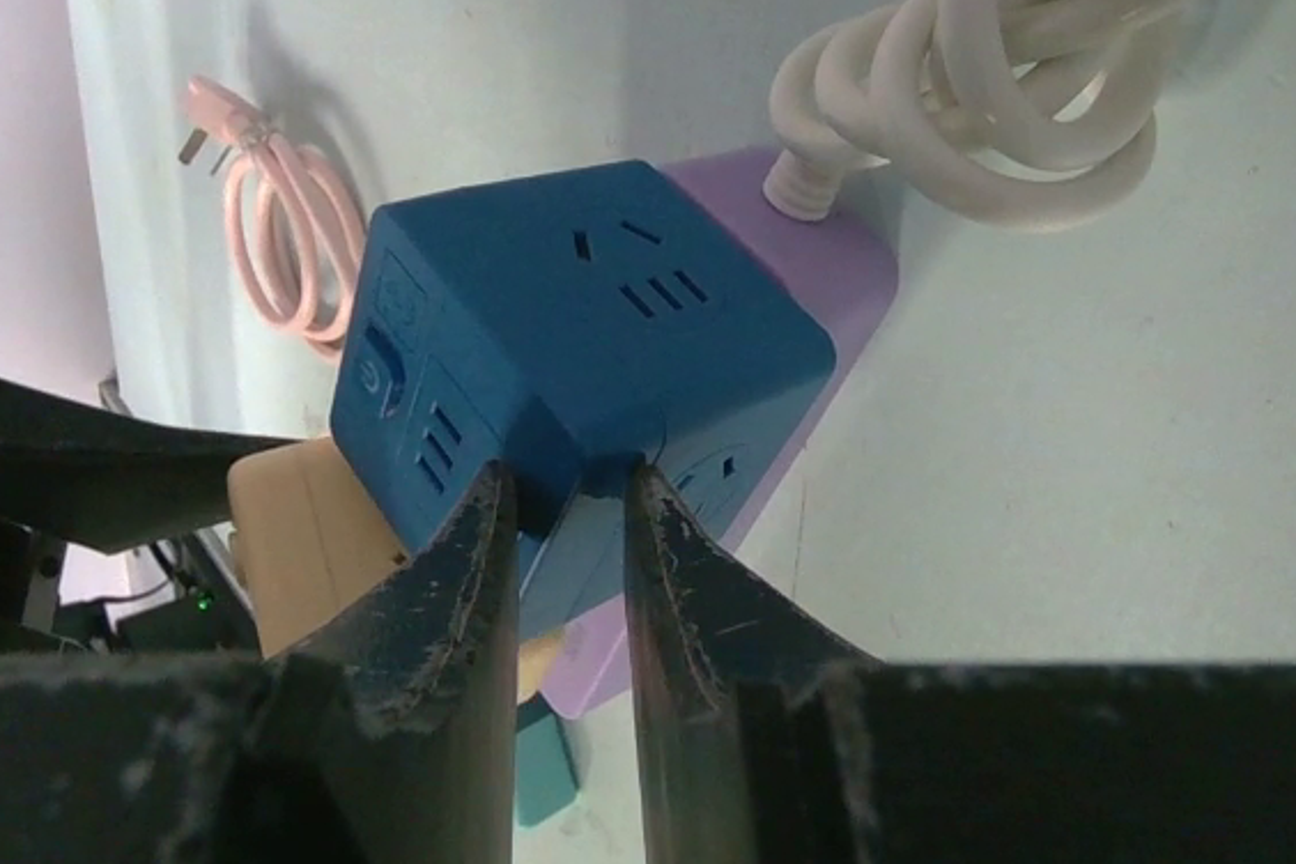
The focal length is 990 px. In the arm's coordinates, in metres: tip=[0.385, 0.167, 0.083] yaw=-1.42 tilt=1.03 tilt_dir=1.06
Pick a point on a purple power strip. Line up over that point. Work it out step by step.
Purple power strip: at (835, 265)
Going straight down, the gripper lands at: (763, 420)
Gap right in the picture ≈ -0.007 m (measured parallel to the ground, though from here the point appears right of the landing spot)
Gap up in the picture ≈ 0.022 m
Picture right, in the arm's axes = (cos(yaw), sin(yaw)) = (cos(-1.42), sin(-1.42)) = (0.150, -0.989)
Picture up, in the arm's axes = (-sin(yaw), cos(yaw)) = (0.989, 0.150)
Move = gap right × picture right + gap up × picture up = -0.007 × (0.150, -0.989) + 0.022 × (0.989, 0.150) = (0.021, 0.010) m
Goal = tip + move = (0.385, 0.167) + (0.021, 0.010) = (0.406, 0.177) m
Distance to move = √(0.021² + 0.010²) = 0.023 m
Lined up already (within 0.02 m)? 0.023 ≥ 0.02, so no
